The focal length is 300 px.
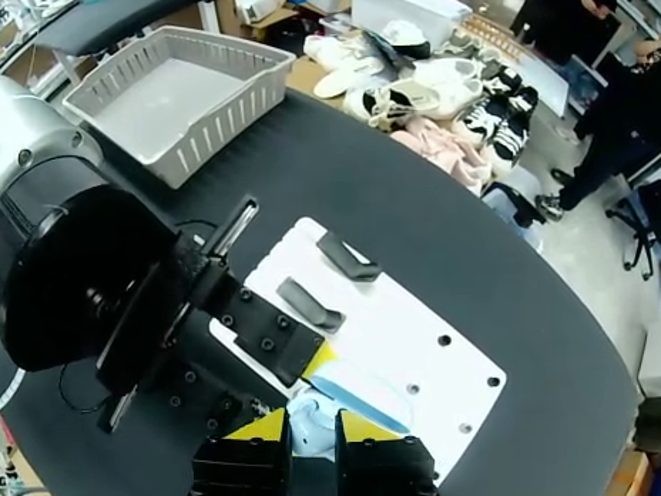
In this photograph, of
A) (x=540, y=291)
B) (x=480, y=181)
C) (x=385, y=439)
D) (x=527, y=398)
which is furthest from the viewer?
(x=480, y=181)

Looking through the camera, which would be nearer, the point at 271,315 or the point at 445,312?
the point at 271,315

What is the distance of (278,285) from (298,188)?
135 millimetres

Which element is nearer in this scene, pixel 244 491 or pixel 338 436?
pixel 244 491

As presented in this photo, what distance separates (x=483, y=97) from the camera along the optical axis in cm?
76.8

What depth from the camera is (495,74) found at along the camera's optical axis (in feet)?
2.771

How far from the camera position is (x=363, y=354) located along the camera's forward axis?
0.916 ft

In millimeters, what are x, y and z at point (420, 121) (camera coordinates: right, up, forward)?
(225, 322, 686)

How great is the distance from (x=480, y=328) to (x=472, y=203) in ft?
0.553

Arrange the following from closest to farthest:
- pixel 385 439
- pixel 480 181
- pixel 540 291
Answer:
1. pixel 385 439
2. pixel 540 291
3. pixel 480 181

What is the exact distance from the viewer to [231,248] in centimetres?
31.8

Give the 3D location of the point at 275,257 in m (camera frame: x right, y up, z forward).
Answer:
(-0.057, -0.009, 0.310)

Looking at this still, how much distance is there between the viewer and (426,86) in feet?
2.258

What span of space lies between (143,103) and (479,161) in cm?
71.1

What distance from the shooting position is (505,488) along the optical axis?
0.233 metres

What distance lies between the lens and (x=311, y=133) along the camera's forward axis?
395mm

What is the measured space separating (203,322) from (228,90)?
0.369m

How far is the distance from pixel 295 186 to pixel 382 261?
0.447ft

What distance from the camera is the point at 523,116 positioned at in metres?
0.738

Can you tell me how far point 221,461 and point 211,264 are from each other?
0.077 m

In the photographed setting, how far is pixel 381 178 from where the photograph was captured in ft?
1.223

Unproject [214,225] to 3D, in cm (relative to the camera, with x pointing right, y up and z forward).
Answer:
(-13.1, 2.8, 32.6)

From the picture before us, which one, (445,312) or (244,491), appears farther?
(445,312)
